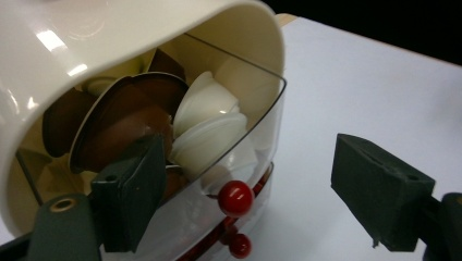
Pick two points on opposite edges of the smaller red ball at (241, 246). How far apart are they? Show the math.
Physical size ≈ 1.6 cm
Edges: (229, 246), (251, 246)
Size in pixels = 251 - 229 = 22 px
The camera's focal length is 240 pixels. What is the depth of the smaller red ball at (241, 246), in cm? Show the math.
Distance from the camera = focal length × physical size / size in pixels = 240 × 1.6 / 22 = 17.5 cm
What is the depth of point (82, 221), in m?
0.053
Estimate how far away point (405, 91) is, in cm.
35.2
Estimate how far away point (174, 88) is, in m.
0.148
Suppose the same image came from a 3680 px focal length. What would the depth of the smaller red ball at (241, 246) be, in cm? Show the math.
Distance from the camera = focal length × physical size / size in pixels = 3680 × 1.6 / 22 = 267.6 cm
